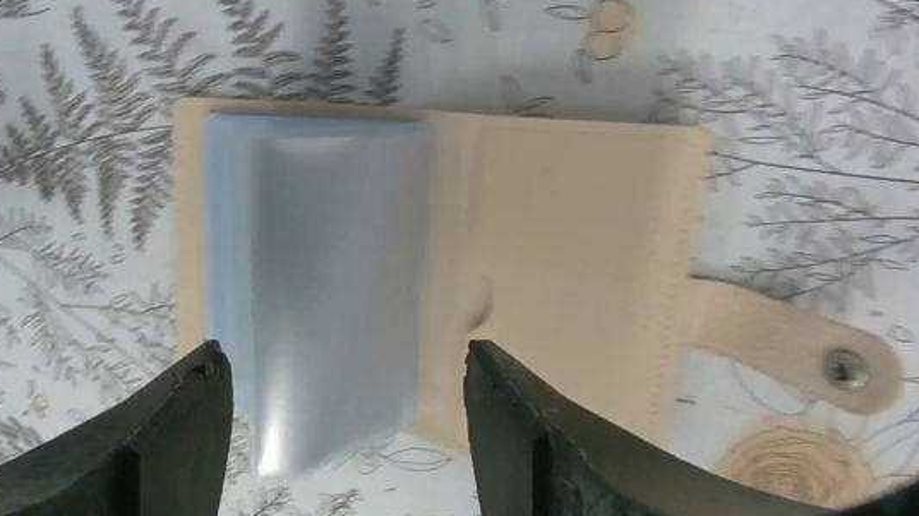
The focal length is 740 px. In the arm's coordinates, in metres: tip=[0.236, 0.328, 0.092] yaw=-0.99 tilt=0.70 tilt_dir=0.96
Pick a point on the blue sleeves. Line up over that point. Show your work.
Blue sleeves: at (342, 352)
Going straight down, the gripper lands at: (434, 263)
Gap right in the picture ≈ -0.025 m
Gap up in the picture ≈ -0.025 m
Picture right, in the arm's axes = (cos(yaw), sin(yaw)) = (cos(-0.99), sin(-0.99)) = (0.549, -0.836)
Picture up, in the arm's axes = (-sin(yaw), cos(yaw)) = (0.836, 0.549)
Move = gap right × picture right + gap up × picture up = -0.025 × (0.549, -0.836) + (-0.025) × (0.836, 0.549) = (-0.035, 0.007) m
New position = tip + move = (0.236, 0.328) + (-0.035, 0.007) = (0.201, 0.335) m
Length of the move = √((-0.035)² + 0.007²) = 0.036 m
Lined up before the move (within 0.02 m)? 0.036 ≥ 0.02, so no
